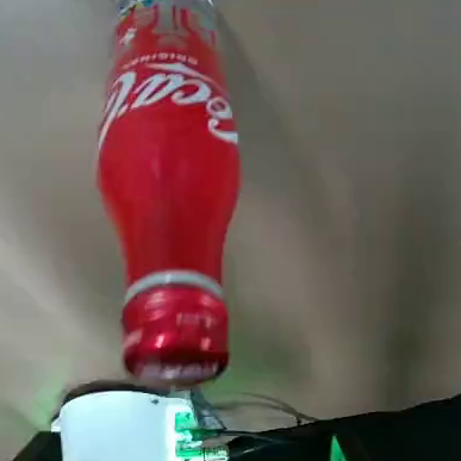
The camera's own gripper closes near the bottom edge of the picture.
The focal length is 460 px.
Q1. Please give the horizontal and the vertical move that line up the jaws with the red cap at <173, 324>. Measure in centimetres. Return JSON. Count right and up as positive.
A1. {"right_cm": -0.4, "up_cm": 4.7}

